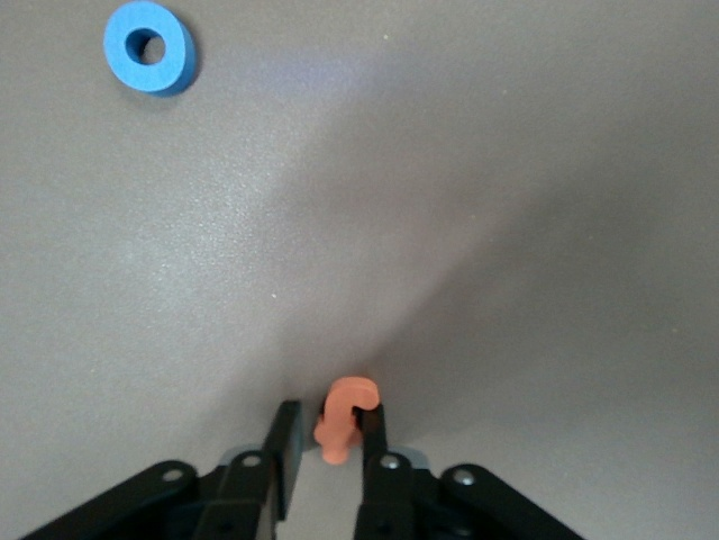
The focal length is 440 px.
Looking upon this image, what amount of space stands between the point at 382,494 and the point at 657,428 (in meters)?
0.115

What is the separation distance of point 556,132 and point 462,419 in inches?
4.06

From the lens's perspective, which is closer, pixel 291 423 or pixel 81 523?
pixel 81 523

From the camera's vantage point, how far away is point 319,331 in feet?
0.499

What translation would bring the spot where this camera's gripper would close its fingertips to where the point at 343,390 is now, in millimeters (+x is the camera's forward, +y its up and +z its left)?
(-16, 19, -4)

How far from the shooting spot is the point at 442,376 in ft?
0.506

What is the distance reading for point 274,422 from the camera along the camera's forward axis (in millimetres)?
143

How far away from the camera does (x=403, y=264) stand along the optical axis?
14.8 cm

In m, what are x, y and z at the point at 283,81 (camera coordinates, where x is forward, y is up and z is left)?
(0.138, 0.061, 0.025)

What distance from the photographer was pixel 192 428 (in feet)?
0.523

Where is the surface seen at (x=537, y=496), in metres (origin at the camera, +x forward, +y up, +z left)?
(0.162, -0.084, -0.066)

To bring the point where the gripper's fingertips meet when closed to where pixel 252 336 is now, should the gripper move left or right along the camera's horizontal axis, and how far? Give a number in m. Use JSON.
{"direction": "left", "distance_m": 0.028}

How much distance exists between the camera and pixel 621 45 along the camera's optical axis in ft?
0.441

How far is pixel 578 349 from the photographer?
15.1cm

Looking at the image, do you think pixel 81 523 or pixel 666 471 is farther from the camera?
pixel 666 471

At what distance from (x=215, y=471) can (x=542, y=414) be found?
0.367 feet

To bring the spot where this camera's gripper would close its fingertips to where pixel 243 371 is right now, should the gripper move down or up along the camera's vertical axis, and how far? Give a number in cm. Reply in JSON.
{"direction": "up", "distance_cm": 2.4}

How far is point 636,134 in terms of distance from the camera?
0.455ft

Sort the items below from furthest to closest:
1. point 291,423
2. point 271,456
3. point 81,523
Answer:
point 291,423 → point 271,456 → point 81,523

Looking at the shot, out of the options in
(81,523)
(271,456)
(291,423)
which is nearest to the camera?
(81,523)

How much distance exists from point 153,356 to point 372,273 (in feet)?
0.275

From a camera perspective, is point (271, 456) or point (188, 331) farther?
point (188, 331)

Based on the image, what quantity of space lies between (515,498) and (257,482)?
63 millimetres

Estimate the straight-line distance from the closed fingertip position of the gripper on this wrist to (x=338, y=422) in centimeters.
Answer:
1.6

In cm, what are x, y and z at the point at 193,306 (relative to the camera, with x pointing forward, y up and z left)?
(15.1, -1.2, 5.9)

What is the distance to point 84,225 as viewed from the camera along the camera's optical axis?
0.484 feet

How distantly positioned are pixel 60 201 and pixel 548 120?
0.540 ft
